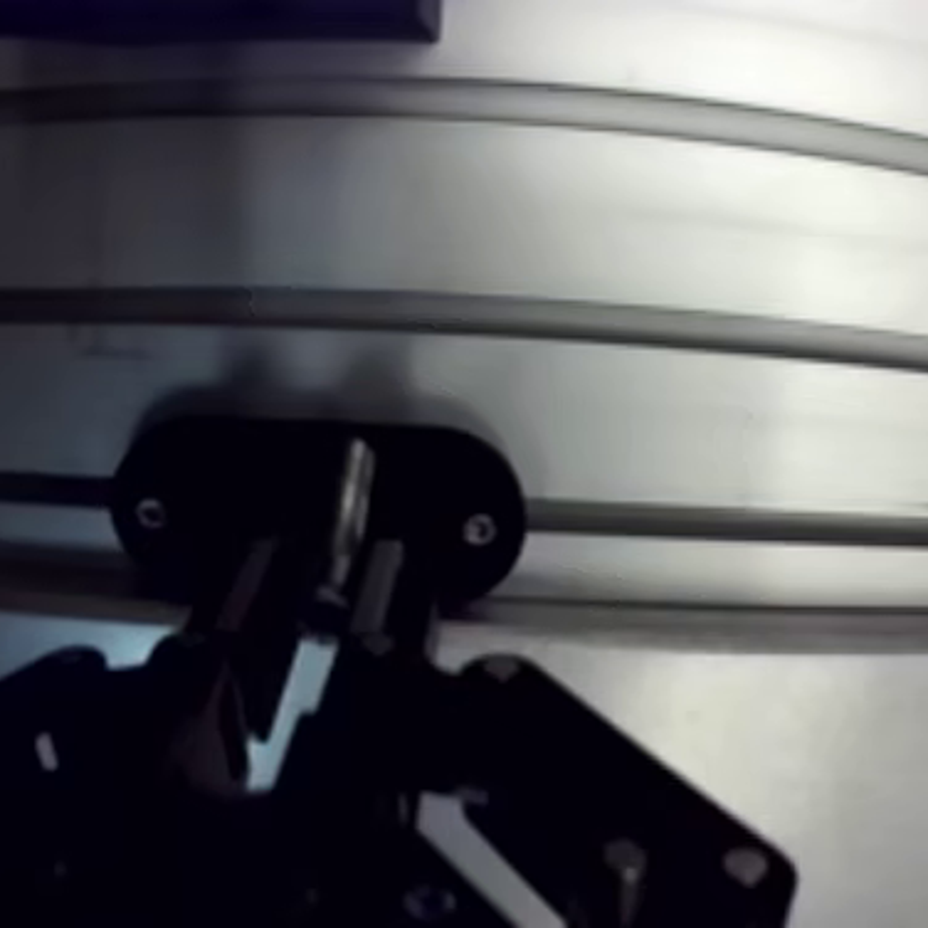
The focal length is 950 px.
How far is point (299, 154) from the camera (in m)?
0.201
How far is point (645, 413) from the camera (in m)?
0.227
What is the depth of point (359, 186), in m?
0.204
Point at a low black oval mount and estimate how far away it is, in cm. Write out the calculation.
Position in the image: (228, 482)
Opposite edges: (109, 506), (524, 518)
Size in pixels = √((524 - 109)² + (518 - 506)²) = 415 px
Physical size ≈ 10.4 cm
Distance from the camera = focal length × physical size / size in pixels = 950 × 10.4 / 415 = 23.8 cm
